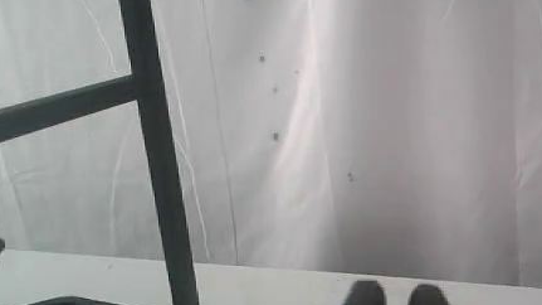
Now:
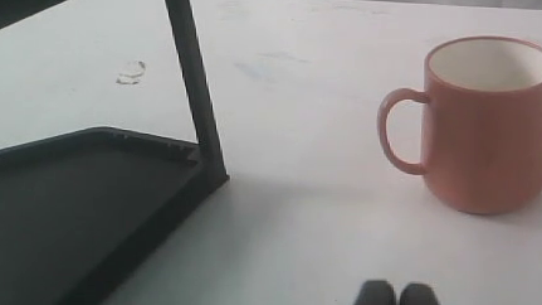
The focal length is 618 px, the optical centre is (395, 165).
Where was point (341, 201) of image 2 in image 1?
out of view
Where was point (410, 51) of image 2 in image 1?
out of view
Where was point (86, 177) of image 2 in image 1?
out of view
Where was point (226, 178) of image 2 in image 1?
out of view
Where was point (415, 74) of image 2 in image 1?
out of view
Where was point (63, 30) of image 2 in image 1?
out of view
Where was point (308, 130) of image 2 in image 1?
out of view
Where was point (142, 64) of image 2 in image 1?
out of view
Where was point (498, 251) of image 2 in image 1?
out of view
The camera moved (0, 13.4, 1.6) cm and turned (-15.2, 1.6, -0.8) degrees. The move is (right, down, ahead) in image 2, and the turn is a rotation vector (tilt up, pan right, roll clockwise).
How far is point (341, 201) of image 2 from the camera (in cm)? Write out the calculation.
In image 1: out of view, so can't triangulate
Depth ≈ 42.3 cm
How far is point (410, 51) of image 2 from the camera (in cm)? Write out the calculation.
In image 1: out of view, so can't triangulate
Depth ≈ 64.2 cm
